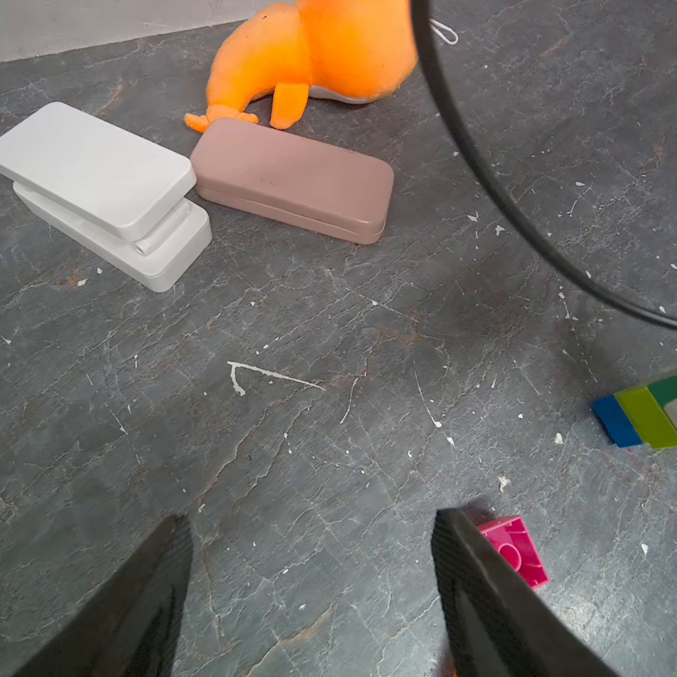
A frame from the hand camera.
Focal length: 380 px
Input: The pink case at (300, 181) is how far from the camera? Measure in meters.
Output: 0.295
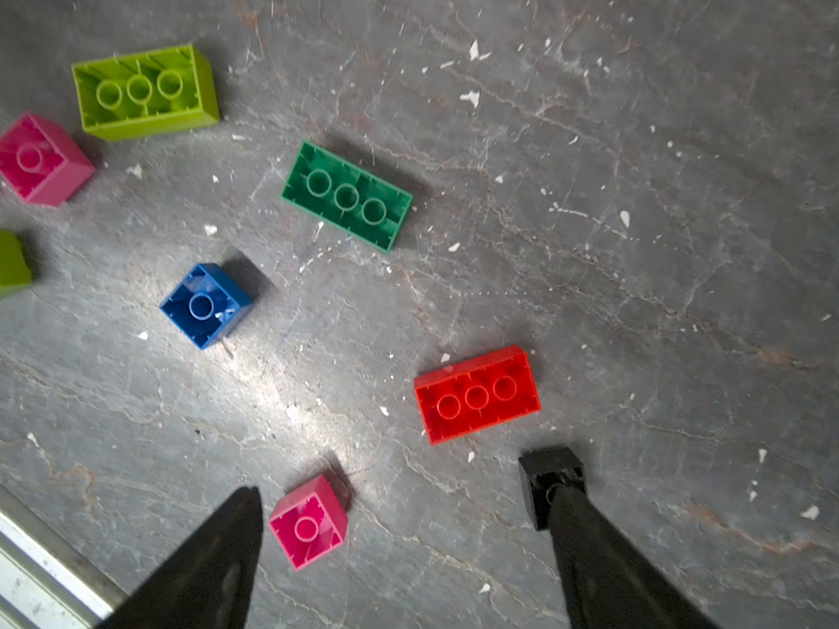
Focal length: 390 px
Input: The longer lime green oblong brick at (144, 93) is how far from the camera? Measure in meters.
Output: 0.208
